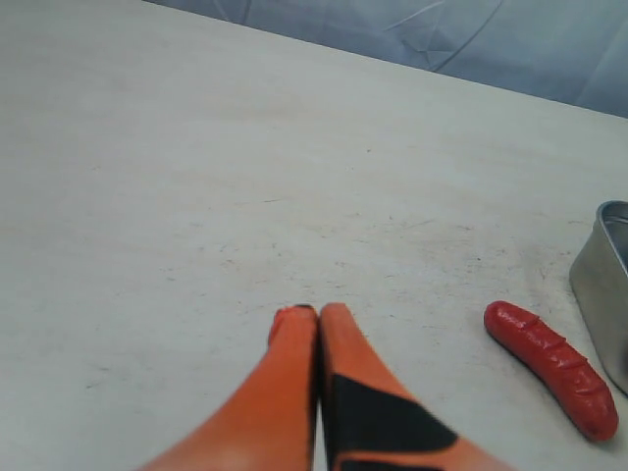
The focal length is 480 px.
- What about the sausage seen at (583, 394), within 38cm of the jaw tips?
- Yes.
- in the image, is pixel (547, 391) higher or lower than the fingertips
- Lower.
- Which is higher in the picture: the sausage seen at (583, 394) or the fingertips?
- The fingertips.
